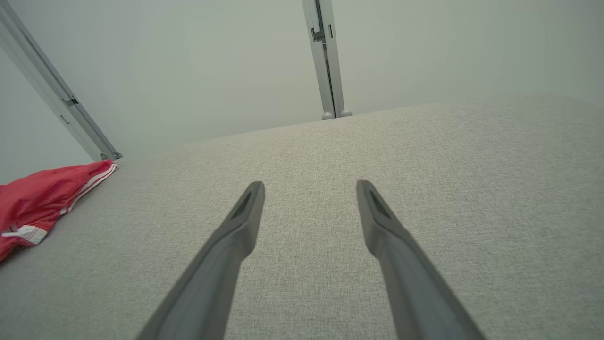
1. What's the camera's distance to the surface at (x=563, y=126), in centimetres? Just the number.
29.6
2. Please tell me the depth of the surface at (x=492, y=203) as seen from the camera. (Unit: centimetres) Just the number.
22.4
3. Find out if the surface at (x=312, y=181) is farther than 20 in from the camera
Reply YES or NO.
NO
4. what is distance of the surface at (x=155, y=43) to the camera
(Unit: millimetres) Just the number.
746
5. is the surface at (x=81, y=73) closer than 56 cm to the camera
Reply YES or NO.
NO
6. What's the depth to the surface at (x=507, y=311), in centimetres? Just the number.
15.7
